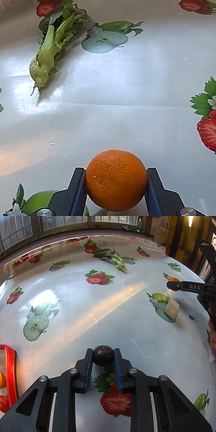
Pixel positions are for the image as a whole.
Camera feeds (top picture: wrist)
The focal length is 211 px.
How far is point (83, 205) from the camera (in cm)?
9.9
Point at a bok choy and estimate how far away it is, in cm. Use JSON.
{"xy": [54, 45], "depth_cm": 22.7}
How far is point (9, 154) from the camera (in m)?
0.166
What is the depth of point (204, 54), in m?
0.220
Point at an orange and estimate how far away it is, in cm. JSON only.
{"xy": [116, 180], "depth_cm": 10.3}
